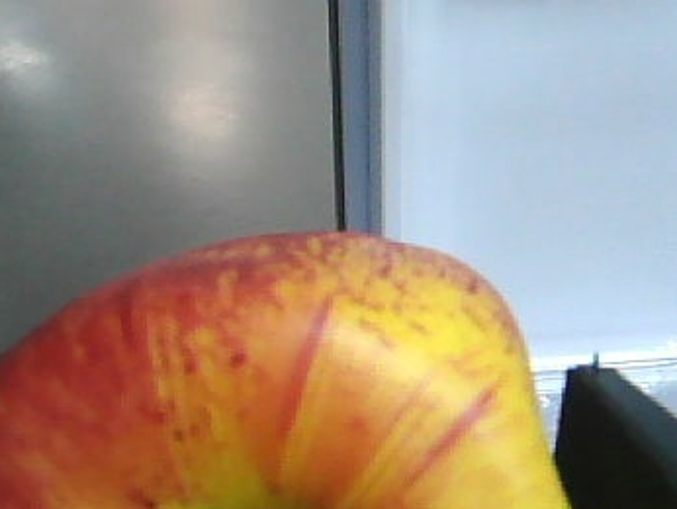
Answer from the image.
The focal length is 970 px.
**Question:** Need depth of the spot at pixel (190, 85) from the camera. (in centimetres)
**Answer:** 274.8cm

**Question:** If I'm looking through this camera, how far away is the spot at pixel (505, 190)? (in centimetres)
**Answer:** 67.4cm

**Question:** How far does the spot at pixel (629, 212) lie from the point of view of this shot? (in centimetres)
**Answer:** 70.0cm

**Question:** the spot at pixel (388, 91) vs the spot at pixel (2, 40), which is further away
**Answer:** the spot at pixel (2, 40)

